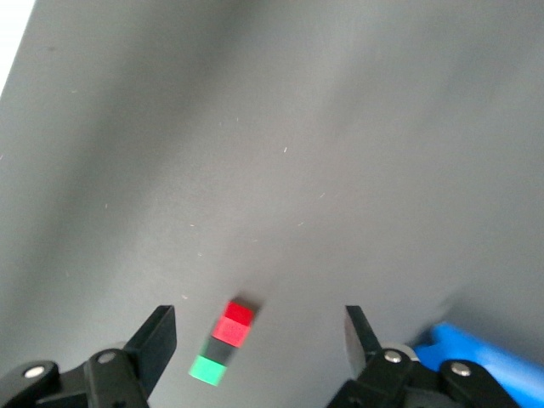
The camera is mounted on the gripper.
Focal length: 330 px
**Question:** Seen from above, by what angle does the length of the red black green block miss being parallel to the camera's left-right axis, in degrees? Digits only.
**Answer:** 62

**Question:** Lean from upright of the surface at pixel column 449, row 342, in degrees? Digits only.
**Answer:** 14

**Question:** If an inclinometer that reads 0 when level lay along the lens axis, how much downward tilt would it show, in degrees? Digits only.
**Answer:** 75

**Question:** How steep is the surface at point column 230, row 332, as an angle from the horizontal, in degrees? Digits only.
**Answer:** 2

